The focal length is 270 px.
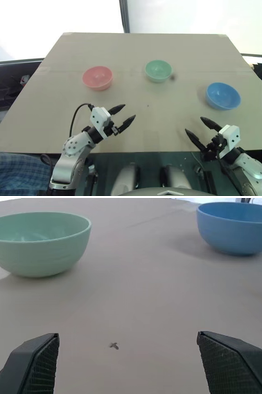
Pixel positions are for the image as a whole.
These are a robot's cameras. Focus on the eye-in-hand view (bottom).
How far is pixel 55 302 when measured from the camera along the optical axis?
288 mm

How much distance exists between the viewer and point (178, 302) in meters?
0.30

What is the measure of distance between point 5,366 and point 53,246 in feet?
0.82

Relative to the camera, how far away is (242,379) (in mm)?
74

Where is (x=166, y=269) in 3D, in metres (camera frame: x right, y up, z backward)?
(0.046, 0.035, -0.378)

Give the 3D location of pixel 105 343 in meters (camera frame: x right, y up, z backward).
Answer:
(-0.022, -0.041, -0.232)

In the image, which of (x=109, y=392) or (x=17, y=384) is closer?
(x=17, y=384)

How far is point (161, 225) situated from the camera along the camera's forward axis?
0.58m

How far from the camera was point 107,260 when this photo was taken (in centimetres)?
39.7

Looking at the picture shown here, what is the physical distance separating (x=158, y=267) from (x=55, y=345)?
0.30 meters

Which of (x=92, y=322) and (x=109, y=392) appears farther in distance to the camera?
(x=92, y=322)

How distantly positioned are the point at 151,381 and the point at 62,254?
0.623 feet

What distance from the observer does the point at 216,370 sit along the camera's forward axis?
90mm

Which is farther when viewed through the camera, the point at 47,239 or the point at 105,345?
the point at 47,239

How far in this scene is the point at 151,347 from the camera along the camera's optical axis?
0.757 ft

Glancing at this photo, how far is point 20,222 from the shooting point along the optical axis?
15.57 inches

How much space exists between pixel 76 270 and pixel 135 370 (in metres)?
0.19
